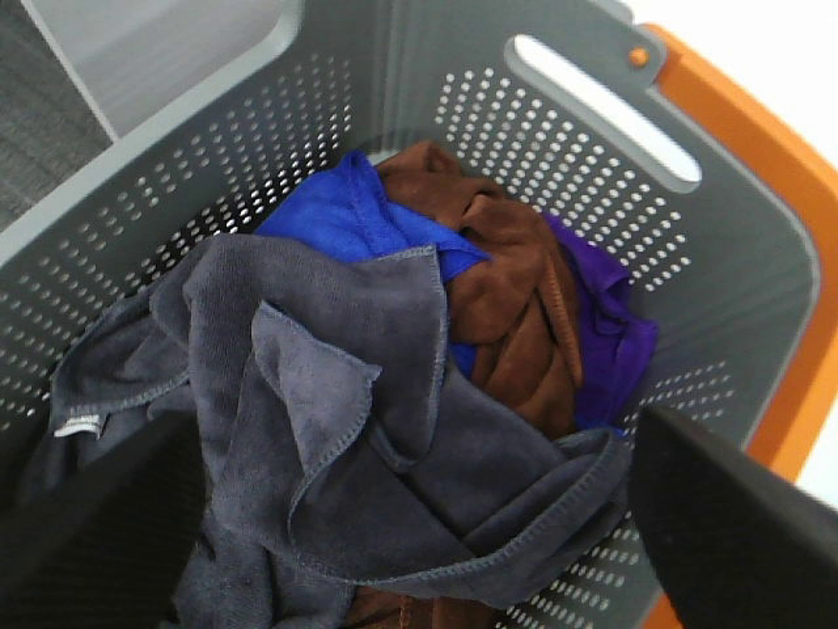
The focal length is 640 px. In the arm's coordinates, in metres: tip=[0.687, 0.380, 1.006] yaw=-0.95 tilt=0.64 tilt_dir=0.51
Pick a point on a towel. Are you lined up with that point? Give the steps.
Towel: at (355, 433)
Going straight down, the gripper lands at: (369, 463)
Offset right in the picture ≈ -0.008 m
Offset up in the picture ≈ 0.011 m
Picture right, in the arm's axes = (cos(yaw), sin(yaw)) = (cos(-0.95), sin(-0.95)) = (0.582, -0.813)
Picture up, in the arm's axes = (-sin(yaw), cos(yaw)) = (0.813, 0.582)
Move = offset right × picture right + offset up × picture up = -0.008 × (0.582, -0.813) + 0.011 × (0.813, 0.582) = (0.004, 0.013) m
Goal = tip + move = (0.687, 0.380) + (0.004, 0.013) = (0.691, 0.393) m
Length of the move = √(0.004² + 0.013²) = 0.014 m
Lined up (within 0.02 m)? 0.014 < 0.02, so yes
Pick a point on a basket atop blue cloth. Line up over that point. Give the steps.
Basket atop blue cloth: at (341, 216)
Going straight down, the gripper lands at: (369, 463)
Offset right in the picture ≈ -0.020 m
Offset up in the picture ≈ 0.130 m
Picture right, in the arm's axes = (cos(yaw), sin(yaw)) = (cos(-0.95), sin(-0.95)) = (0.582, -0.813)
Picture up, in the arm's axes = (-sin(yaw), cos(yaw)) = (0.813, 0.582)
Move = offset right × picture right + offset up × picture up = -0.020 × (0.582, -0.813) + 0.130 × (0.813, 0.582) = (0.094, 0.092) m
Goal = tip + move = (0.687, 0.380) + (0.094, 0.092) = (0.781, 0.472) m
Length of the move = √(0.094² + 0.092²) = 0.132 m
Already lined up (within 0.02 m)? 0.132 ≥ 0.02, so no
